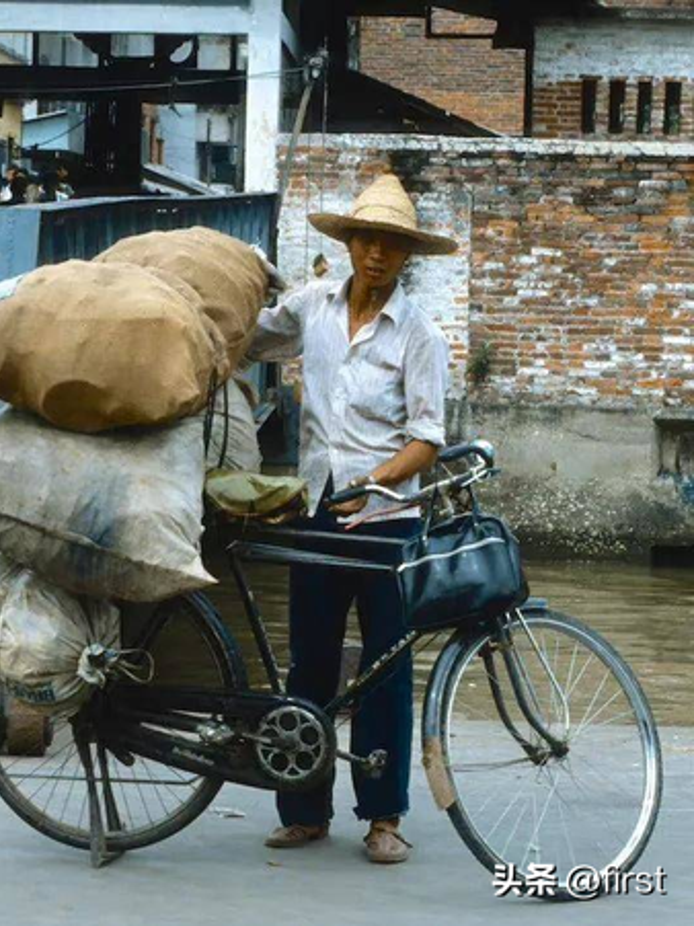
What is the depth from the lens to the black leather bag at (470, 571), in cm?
825.0
